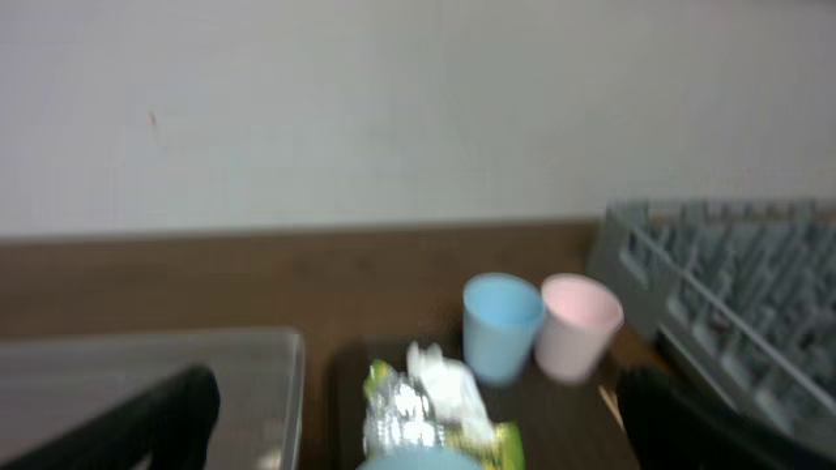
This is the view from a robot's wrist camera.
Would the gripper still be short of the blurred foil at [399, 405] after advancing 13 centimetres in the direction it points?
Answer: yes
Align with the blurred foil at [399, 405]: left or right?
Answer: The answer is left.
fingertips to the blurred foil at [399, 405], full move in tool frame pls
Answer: The gripper should go 1.8 centimetres left, 21.0 centimetres down and 18.4 centimetres forward.
